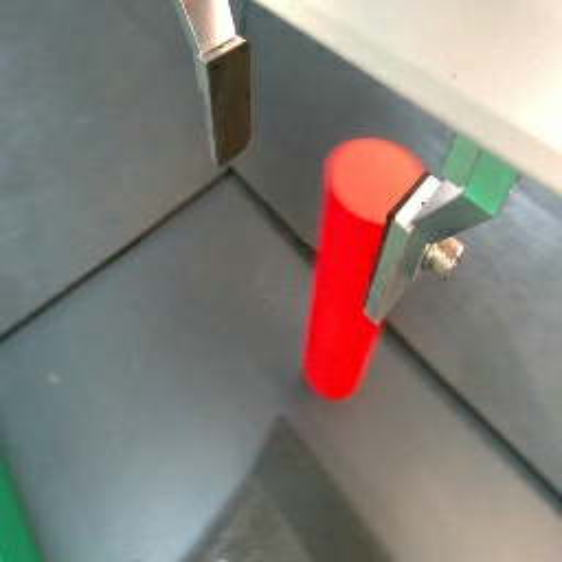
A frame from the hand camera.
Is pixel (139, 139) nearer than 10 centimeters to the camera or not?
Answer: no
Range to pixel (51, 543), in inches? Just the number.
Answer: 8.9
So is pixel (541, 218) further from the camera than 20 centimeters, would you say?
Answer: yes
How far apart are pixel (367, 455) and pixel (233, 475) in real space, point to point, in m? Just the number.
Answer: 0.100
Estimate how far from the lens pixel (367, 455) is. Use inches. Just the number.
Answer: 10.1
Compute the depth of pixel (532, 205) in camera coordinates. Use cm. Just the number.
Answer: 25.2
